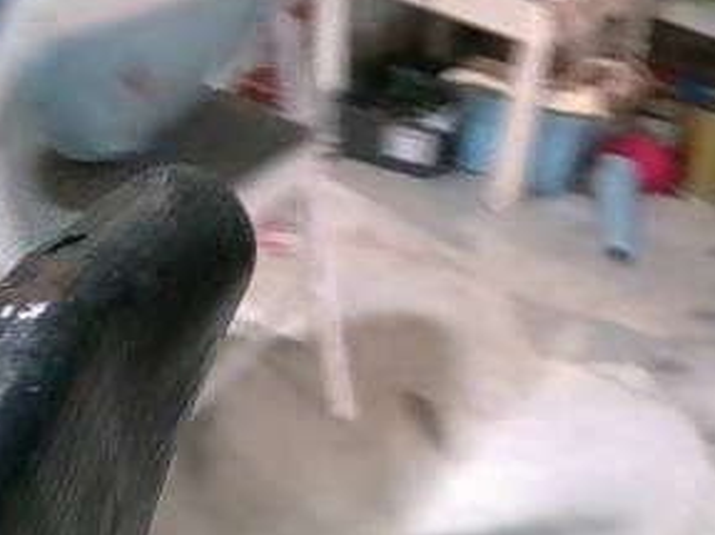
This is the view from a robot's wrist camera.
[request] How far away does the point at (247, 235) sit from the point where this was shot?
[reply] ~109 millimetres
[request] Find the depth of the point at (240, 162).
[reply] ~962 millimetres
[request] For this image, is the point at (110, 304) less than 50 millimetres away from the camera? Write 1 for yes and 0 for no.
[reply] 0
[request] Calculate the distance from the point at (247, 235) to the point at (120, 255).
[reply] ~31 millimetres
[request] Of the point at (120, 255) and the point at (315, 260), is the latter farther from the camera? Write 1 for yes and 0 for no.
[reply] 1
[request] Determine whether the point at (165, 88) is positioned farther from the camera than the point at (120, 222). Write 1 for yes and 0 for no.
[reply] 1
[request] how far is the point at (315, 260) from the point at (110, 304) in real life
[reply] ~1094 millimetres
